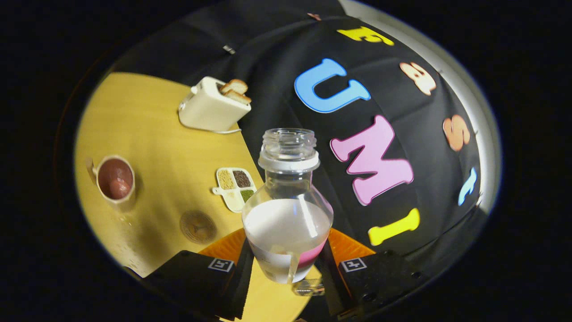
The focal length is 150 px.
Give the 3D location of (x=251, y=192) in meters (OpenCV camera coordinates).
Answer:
(-0.128, 0.097, 0.468)

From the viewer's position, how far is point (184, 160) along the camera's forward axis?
0.326m

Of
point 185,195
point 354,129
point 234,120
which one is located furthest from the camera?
point 354,129

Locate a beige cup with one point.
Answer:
(115, 181)

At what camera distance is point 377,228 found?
0.554 meters

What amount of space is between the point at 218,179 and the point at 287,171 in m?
0.371

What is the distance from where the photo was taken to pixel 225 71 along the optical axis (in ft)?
2.350

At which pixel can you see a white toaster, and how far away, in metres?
[213,107], 0.353 metres

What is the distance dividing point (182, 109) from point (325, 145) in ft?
1.842

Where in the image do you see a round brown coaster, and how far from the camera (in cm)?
[197,226], 25.1 cm

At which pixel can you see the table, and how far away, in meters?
[166,152], 0.281 meters

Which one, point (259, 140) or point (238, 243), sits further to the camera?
point (259, 140)

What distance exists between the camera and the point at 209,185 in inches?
14.05

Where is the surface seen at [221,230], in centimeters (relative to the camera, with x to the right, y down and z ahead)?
(-16.5, 17.8, 29.6)

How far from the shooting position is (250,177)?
51.8cm

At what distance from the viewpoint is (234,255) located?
83 millimetres

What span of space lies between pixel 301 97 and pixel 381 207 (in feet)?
2.255

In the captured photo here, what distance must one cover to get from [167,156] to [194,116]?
0.158 meters

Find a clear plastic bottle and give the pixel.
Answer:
[288,206]

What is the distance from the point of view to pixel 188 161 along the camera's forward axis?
0.339m

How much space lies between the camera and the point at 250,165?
1.896 feet

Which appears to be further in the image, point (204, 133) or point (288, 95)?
point (288, 95)
